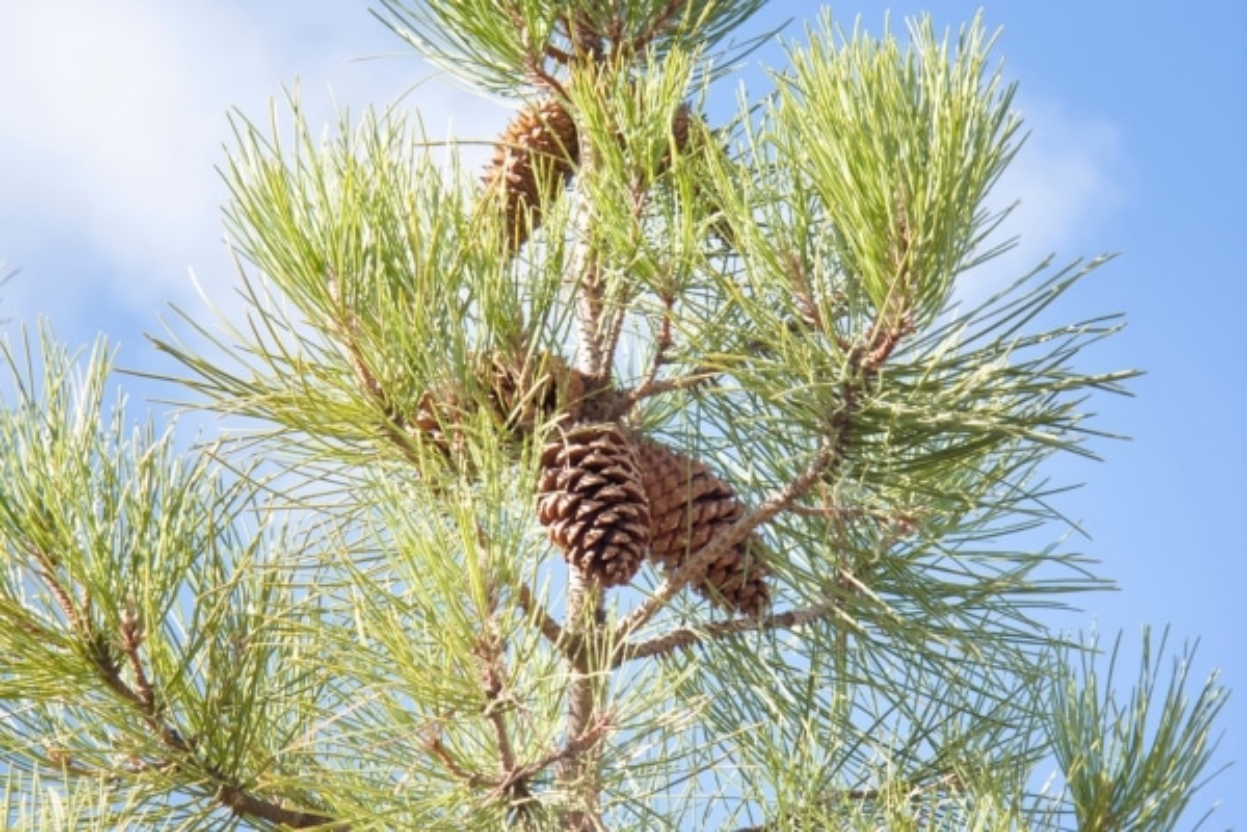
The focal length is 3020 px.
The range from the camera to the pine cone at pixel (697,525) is 1.5m.
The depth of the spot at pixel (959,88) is 1.4m.
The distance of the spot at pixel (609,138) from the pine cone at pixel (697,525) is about 0.2m.
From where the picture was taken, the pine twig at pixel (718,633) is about 1.6m away.
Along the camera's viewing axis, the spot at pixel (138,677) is 1.5m out.
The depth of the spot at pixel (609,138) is 1.5m.
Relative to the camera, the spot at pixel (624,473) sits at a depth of 1.5m.
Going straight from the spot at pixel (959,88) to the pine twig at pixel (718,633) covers 0.3m.
